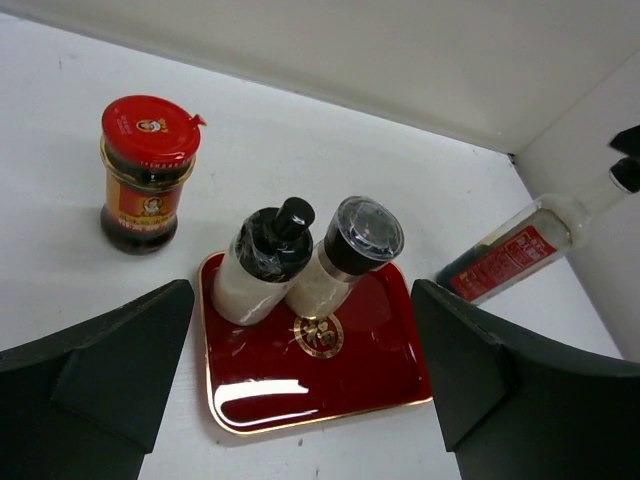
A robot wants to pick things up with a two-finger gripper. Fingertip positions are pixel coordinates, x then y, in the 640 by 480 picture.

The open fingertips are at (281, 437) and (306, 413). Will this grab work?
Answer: No

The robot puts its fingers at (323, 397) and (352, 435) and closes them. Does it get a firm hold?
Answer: Yes

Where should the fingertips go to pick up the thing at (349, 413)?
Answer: [[305, 410], [305, 435]]

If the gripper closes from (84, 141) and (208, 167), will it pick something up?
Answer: Yes

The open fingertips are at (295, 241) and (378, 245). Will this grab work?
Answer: No

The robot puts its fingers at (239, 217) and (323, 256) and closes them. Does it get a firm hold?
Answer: Yes

